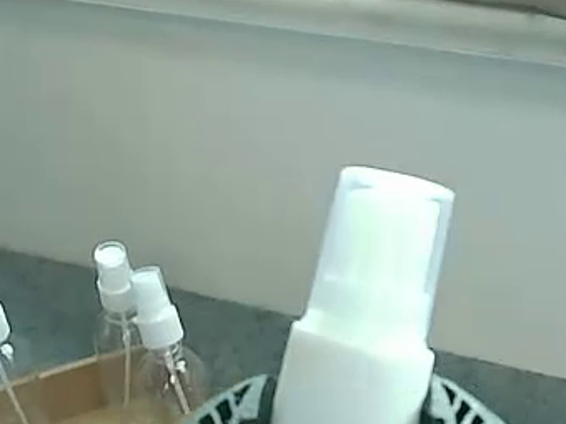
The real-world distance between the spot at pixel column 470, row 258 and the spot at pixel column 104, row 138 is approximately 0.302 m.
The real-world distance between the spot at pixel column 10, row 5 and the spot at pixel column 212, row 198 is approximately 0.203 m.
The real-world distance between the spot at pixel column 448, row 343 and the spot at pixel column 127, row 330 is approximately 0.247 m.
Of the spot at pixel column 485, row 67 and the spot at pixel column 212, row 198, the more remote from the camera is the spot at pixel column 212, row 198.
